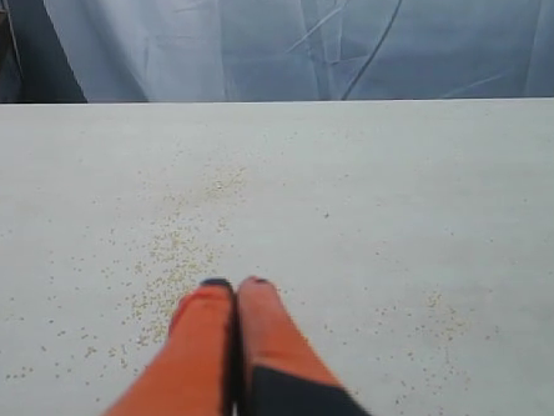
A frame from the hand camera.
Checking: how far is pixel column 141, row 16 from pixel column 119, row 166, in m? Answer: The vector from pixel column 141, row 16 to pixel column 119, row 166 has a length of 0.314m.
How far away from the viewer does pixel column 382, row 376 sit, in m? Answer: In this image, the depth of pixel column 382, row 376 is roughly 0.374m.
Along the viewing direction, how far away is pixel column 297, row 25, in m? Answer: From where the picture was taken, pixel column 297, row 25 is about 0.812m away.
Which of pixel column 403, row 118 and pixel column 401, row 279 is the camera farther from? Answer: Checking pixel column 403, row 118 against pixel column 401, row 279, the farther from the camera turns out to be pixel column 403, row 118.
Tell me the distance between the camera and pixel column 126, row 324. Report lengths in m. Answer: The depth of pixel column 126, row 324 is 0.404m.
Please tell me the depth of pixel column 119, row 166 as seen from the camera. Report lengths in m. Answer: The camera's distance to pixel column 119, row 166 comes out to 0.583m.
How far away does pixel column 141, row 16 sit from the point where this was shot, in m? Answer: The camera is separated from pixel column 141, row 16 by 0.806m.
